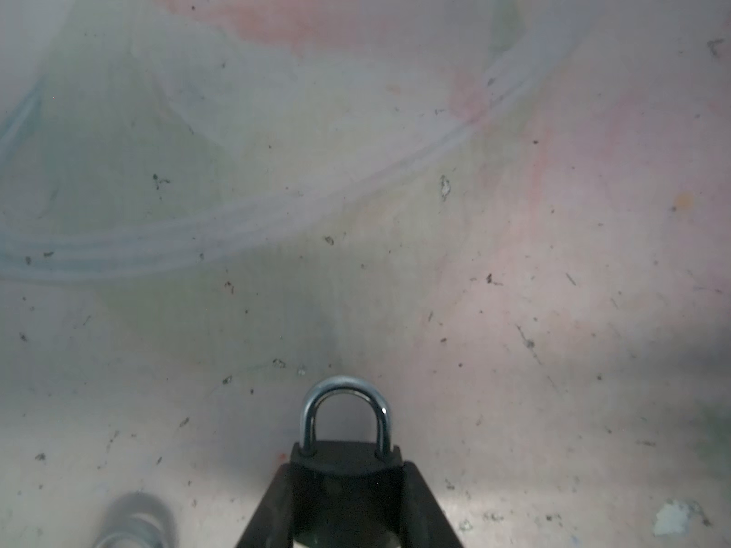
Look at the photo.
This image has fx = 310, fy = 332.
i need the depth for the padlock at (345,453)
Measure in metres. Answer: 0.091 m
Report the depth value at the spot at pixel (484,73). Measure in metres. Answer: 0.128 m
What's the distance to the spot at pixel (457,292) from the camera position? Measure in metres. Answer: 0.118 m
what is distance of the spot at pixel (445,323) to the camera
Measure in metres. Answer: 0.117 m
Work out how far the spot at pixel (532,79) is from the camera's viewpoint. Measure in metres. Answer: 0.128 m
